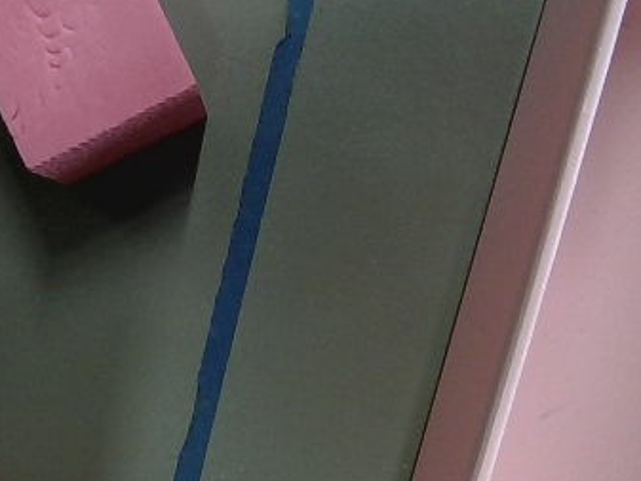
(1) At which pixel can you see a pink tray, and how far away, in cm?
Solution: (634, 381), 34.2 cm
